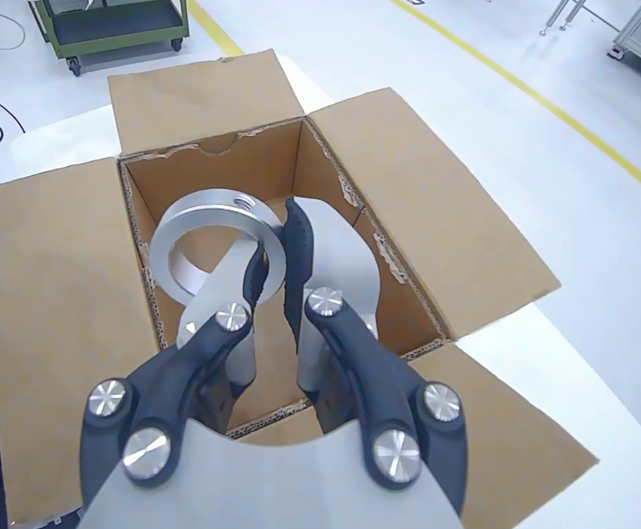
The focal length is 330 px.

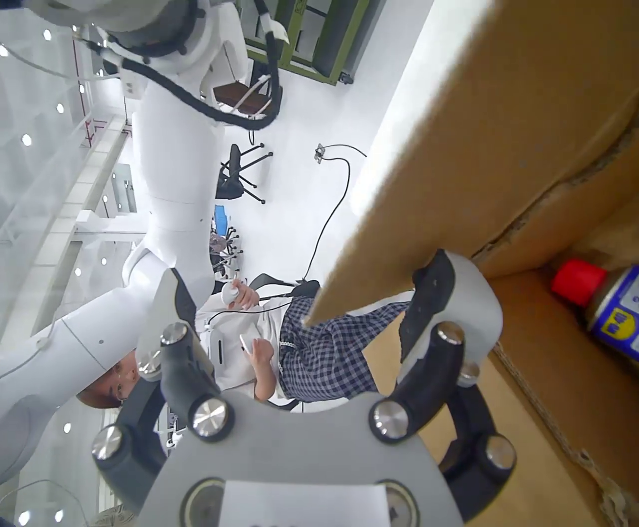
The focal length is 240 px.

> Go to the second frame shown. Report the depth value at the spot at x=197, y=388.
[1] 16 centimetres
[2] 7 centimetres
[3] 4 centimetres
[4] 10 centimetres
2
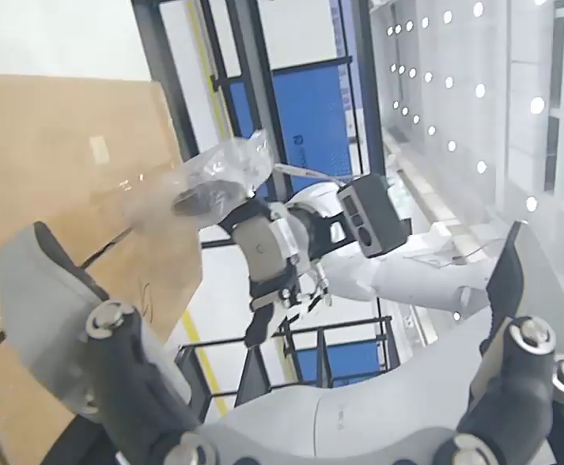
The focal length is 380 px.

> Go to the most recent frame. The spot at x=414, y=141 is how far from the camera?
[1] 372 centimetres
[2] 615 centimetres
2
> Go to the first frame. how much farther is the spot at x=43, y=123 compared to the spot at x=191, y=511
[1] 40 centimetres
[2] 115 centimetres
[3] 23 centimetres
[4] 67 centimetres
2
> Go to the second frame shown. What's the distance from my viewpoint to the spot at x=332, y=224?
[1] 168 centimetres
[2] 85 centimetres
1
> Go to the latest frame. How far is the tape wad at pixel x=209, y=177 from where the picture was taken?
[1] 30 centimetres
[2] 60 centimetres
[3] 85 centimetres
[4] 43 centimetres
1
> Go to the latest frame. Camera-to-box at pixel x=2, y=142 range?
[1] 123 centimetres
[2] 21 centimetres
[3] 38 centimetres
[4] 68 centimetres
2
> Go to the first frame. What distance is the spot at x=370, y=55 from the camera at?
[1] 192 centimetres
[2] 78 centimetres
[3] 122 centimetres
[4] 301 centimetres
1
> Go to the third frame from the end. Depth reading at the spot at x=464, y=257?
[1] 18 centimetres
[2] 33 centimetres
2
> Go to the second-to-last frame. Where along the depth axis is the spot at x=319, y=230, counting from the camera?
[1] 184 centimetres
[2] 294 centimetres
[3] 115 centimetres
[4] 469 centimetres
1
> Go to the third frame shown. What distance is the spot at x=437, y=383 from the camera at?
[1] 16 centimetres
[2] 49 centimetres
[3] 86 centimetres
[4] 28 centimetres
2
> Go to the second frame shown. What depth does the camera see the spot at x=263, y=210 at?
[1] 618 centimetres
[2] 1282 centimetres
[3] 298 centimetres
3
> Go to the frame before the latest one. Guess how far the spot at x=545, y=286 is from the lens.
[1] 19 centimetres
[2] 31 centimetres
1
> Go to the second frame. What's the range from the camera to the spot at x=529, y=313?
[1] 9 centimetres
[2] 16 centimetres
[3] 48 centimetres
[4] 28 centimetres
2
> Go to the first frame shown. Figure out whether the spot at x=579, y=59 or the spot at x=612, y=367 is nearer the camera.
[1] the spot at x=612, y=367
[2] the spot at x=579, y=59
1
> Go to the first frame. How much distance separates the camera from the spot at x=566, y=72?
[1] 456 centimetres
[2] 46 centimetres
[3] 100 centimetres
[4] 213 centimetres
4
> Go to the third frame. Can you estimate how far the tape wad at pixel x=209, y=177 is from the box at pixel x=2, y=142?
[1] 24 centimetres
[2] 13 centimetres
2
